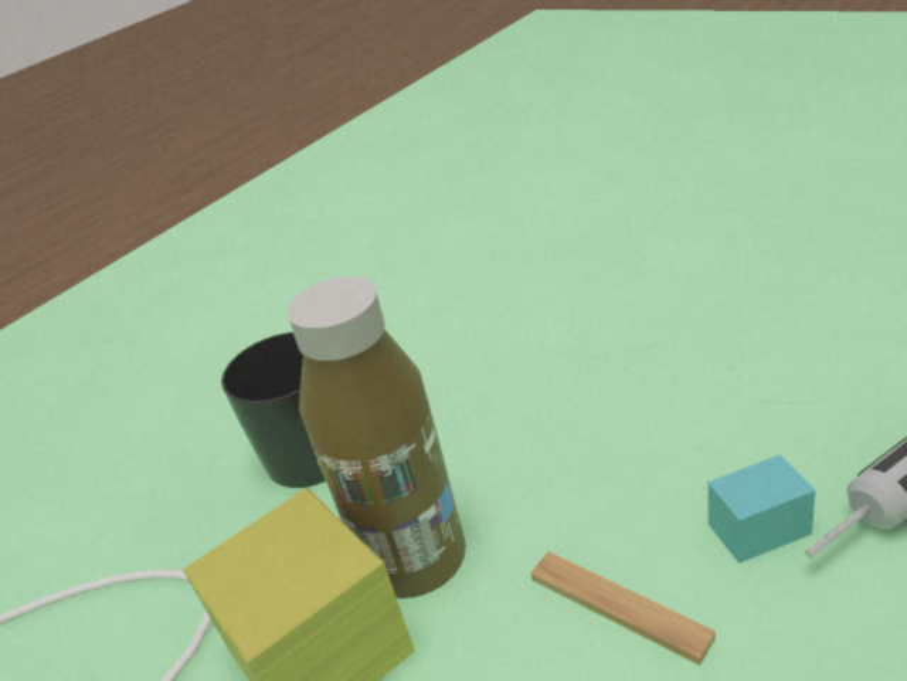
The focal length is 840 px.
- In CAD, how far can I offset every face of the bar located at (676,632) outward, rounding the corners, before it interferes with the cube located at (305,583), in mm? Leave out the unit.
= 52
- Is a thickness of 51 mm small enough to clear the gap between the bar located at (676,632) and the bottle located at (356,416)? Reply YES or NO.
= NO
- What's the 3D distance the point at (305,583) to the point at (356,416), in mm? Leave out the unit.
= 58
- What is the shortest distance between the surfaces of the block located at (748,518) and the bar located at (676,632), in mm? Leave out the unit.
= 33
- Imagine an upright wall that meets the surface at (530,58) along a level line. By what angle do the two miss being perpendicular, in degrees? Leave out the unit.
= 0
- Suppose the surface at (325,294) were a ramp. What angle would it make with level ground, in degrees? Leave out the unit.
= 0
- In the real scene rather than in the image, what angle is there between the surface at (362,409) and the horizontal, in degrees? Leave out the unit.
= 69
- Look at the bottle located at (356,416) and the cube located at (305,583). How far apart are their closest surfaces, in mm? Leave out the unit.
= 4
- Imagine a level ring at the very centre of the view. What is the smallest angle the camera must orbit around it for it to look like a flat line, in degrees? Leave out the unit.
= 35
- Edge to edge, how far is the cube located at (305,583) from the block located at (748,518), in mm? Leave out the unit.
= 123
